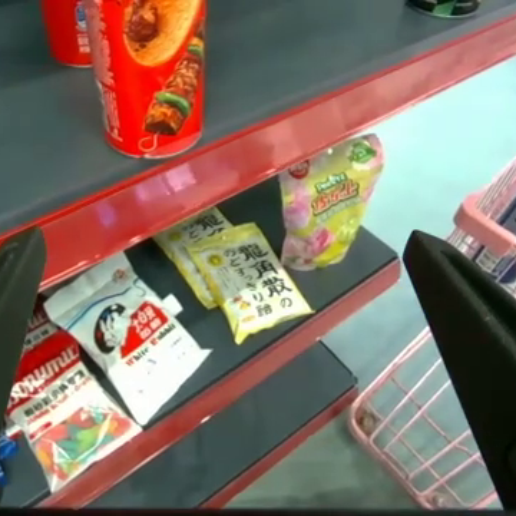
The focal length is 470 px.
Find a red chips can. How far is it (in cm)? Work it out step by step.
Position in the image: (151, 72)
Edge pixels: (96, 79), (204, 79)
Span in pixels = 204 − 96 = 108 px
True span ≈ 6.2 cm
Depth = focal length × true span ÷ span in pixels = 470 × 6.2 ÷ 108 = 27.0 cm
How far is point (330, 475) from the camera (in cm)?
104.5
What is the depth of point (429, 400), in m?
1.13
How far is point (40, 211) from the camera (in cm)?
27.1
